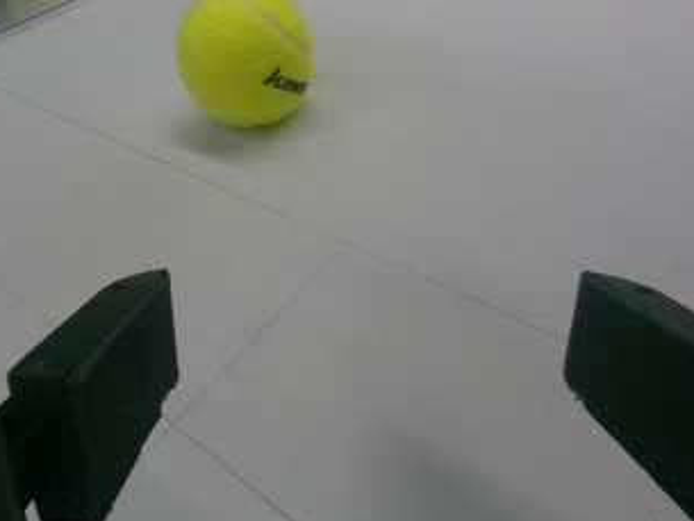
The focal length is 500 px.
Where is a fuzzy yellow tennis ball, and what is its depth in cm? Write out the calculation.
Location: (242, 37)
Endpoints: (178, 63), (312, 63)
Size in pixels = 312 - 178 = 134 px
Actual size ≈ 6.2 cm
Distance = focal length × actual size / size in pixels = 500 × 6.2 / 134 = 23.1 cm
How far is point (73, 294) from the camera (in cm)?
19.1
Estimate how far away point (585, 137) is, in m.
0.230
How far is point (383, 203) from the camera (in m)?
0.211
